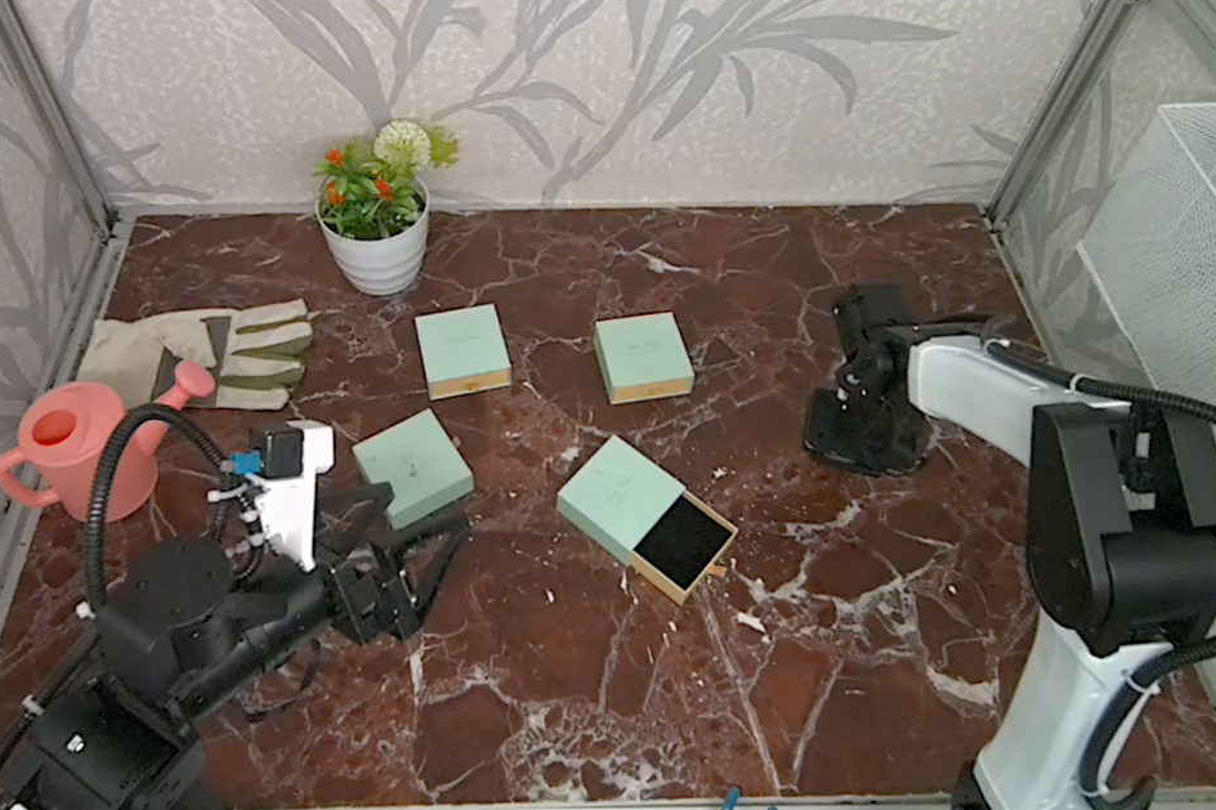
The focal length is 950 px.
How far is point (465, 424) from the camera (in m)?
1.033
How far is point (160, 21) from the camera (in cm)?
105.7
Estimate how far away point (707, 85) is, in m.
1.142
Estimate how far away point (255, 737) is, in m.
0.832
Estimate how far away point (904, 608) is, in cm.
90.2
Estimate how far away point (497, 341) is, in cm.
105.9
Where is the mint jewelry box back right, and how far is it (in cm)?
(644, 358), 105.5 cm
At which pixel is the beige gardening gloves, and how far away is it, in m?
(254, 354), 1.076 m
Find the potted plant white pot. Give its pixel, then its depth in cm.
(393, 263), 109.5 cm
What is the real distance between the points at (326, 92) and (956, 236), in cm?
81.5
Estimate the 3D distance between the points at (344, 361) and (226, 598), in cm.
57.2
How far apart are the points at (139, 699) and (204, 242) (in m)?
0.739
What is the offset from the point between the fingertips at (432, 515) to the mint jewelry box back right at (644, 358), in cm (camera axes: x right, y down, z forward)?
20.5, -8.9, 36.8
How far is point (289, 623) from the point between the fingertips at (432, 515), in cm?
13.1
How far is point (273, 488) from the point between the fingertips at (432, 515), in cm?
13.2
